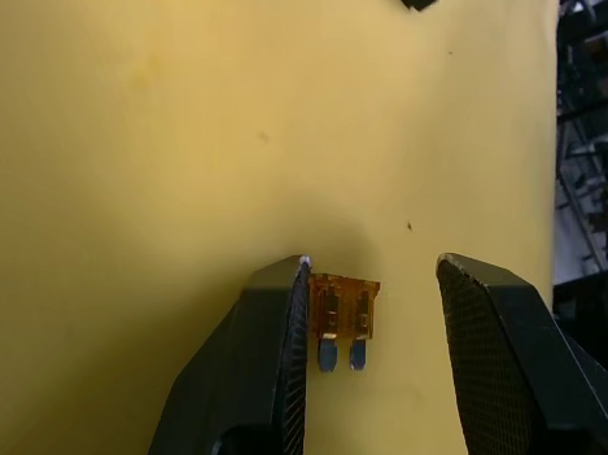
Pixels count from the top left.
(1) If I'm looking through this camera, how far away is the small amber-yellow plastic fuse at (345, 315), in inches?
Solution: 3.9 in
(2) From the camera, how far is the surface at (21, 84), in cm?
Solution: 7.1 cm
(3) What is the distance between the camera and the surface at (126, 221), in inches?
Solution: 3.0 in
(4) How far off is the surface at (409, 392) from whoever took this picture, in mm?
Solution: 111 mm
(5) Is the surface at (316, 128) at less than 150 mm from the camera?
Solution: yes
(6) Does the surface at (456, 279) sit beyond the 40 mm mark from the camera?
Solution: yes
